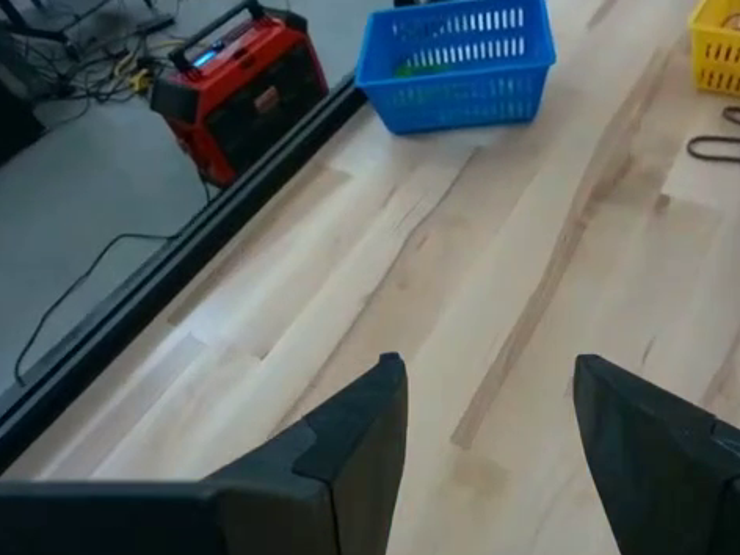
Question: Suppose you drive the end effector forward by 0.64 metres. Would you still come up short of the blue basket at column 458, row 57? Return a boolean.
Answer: false

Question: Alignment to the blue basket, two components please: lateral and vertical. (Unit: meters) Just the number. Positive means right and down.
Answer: (-0.001, -0.095)

